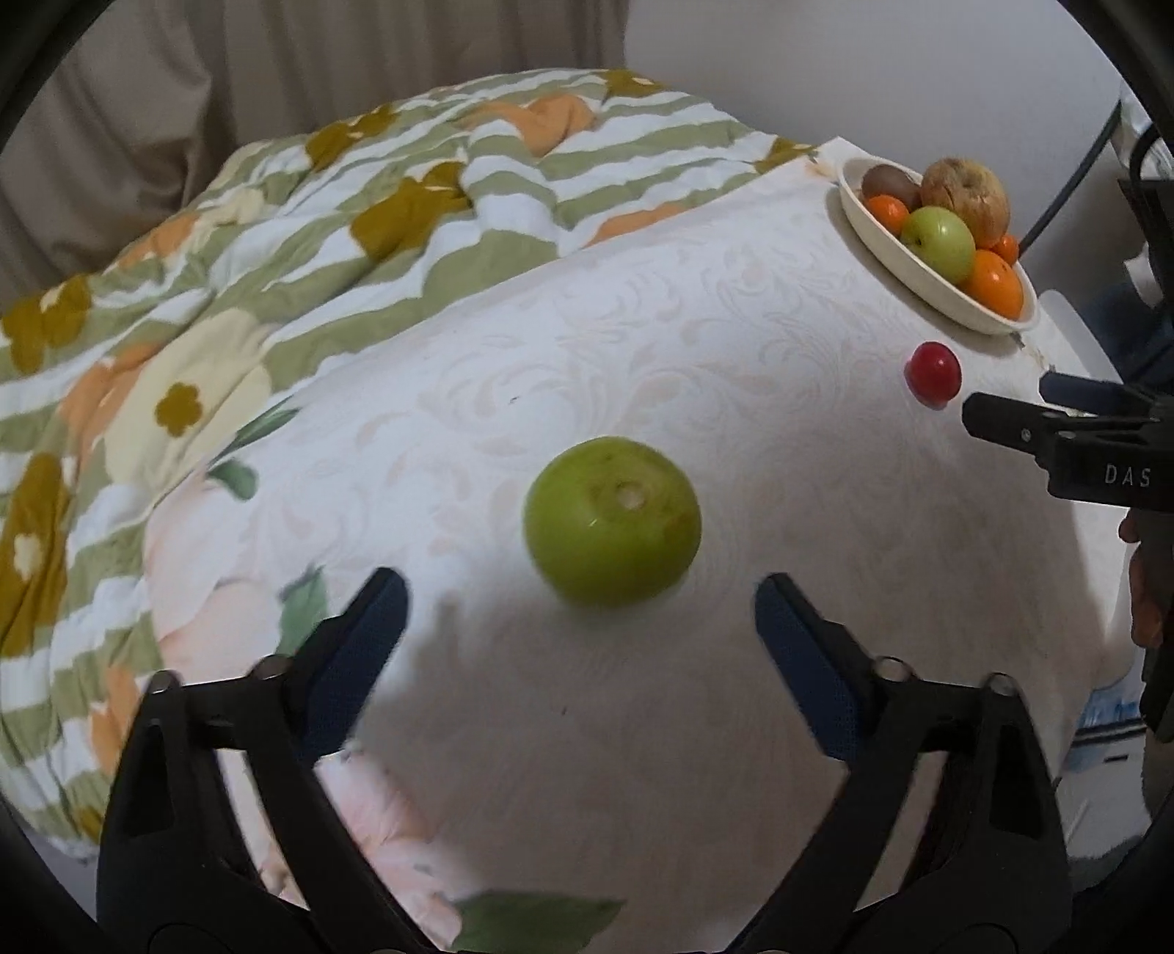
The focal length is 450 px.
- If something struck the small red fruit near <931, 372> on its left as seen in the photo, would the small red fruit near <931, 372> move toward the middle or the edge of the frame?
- the edge
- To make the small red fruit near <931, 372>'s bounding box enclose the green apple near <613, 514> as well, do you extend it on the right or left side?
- left
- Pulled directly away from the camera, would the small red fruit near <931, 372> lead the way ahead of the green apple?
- yes
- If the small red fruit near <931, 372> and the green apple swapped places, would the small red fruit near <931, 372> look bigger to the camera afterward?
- yes
